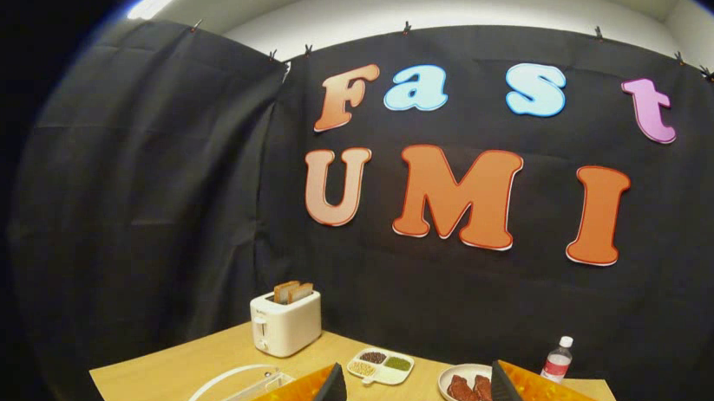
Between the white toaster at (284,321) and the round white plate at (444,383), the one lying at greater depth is the white toaster.
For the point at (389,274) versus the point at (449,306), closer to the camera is the point at (449,306).
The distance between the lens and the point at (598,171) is 20.8 inches.
